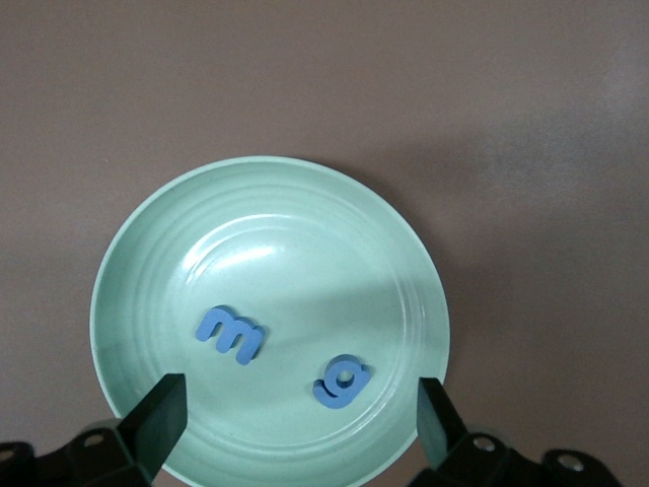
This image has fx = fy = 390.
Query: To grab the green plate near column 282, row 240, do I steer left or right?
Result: left
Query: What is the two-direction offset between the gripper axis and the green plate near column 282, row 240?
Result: left: 0.6 in, up: 2.4 in
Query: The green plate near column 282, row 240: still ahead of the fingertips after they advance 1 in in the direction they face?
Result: yes
